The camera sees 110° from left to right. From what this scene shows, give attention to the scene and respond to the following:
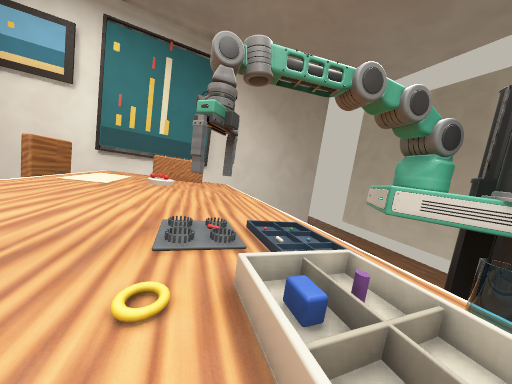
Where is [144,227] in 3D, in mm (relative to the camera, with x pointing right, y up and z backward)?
(-262, -83, -423)

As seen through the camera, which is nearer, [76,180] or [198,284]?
[198,284]

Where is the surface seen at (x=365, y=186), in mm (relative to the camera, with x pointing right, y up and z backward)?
(2665, 134, -4383)

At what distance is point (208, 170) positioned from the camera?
3.131 meters

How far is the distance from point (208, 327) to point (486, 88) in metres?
4.709

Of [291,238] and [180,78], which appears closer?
[291,238]

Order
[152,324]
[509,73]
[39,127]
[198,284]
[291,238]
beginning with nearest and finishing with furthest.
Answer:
[152,324] → [198,284] → [291,238] → [39,127] → [509,73]

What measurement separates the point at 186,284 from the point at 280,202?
11.726 feet

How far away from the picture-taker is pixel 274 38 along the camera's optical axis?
104.90 inches

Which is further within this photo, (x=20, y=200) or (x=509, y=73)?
(x=509, y=73)

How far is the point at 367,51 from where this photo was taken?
264.6 centimetres

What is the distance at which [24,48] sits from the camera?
2094 mm

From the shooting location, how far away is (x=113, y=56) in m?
2.401

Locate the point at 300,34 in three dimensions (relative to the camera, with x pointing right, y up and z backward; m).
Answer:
(0.623, 2.204, -2.521)

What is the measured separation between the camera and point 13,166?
88.57 inches

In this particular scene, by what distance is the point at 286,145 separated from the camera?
3.624 metres

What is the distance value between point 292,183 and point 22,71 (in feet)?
13.455

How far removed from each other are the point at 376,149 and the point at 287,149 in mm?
2268

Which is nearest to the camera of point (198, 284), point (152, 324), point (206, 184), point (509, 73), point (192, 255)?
point (152, 324)

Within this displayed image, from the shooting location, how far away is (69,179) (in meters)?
0.887

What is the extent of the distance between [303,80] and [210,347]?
0.526 m

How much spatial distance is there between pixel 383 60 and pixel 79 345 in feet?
13.131

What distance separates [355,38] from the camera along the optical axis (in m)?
2.450
